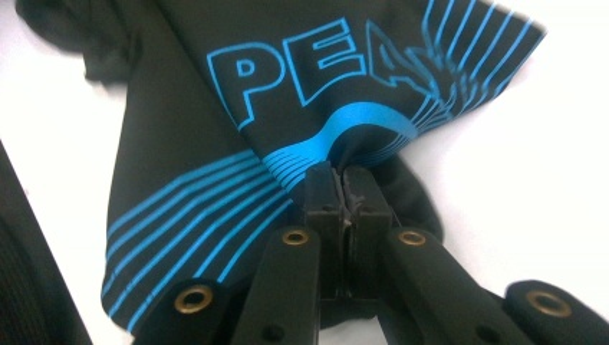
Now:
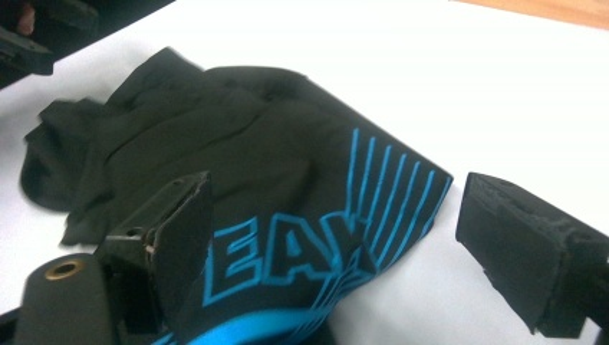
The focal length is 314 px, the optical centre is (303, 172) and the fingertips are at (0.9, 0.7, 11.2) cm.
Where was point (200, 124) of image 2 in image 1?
out of view
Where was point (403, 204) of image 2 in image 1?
[481, 60]
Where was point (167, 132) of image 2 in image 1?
out of view
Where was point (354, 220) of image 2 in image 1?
[440, 60]
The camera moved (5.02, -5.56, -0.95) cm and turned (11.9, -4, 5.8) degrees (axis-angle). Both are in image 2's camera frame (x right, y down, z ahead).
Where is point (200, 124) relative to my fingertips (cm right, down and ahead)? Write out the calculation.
Match in image 1: out of view, so can't triangulate
Depth ≈ 25.3 cm
Right of the camera = (x − centre x) × depth ÷ focal length = (200 − 303) × 25.3 ÷ 314 = -8.3 cm
Down from the camera = (y − centre y) × depth ÷ focal length = (124 − 172) × 25.3 ÷ 314 = -3.9 cm
From the fingertips = (right, down, depth) − fingertips = (-8.3, -3.9, 25.3) − (0.9, 0.7, 11.2) = (-9.2, -4.6, 14.1) cm
Between the fingers? no
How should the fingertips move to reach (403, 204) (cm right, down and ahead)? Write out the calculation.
Match in image 1: (481, 60)
Lens distortion: small
Without the rotation = (481, 60) rotated by (-11.9, 4, -5.8) degrees = (491, 108)
Parallax in y = 108 − 204 = -96 px
Pixels from centre = 108 − 172 = -64 px
Depth = (focal length × move down − pixels from centre × move ahead) ÷ parallax = (314 × (-5.56) − (-64) × (-0.95)) ÷ (-96) = (-1745.84 − 60.8) ÷ (-96) = -1806.64 ÷ (-96) = 18.8 cm
Right of the camera = (x − centre x) × depth ÷ focal length = (403 − 303) × 18.8 ÷ 314 = 6.0 cm
Down from the camera = (y − centre y) × depth ÷ focal length = (204 − 172) × 18.8 ÷ 314 = 1.9 cm
From the fingertips = (right, down, depth) − fingertips = (6.0, 1.9, 18.8) − (0.9, 0.7, 11.2) = (5.1, 1.2, 7.6) cm
Between the fingers? no
